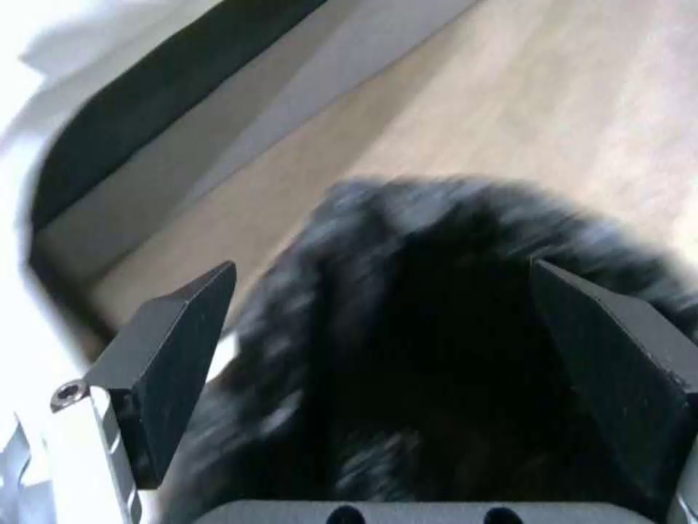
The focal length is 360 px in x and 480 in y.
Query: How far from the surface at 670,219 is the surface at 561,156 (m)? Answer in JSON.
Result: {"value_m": 0.165}
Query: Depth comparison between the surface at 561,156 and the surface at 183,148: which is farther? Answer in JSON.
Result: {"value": "surface at 561,156"}
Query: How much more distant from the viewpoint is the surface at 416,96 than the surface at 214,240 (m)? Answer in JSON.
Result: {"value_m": 0.129}
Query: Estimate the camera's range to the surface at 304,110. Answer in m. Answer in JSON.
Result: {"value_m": 0.573}
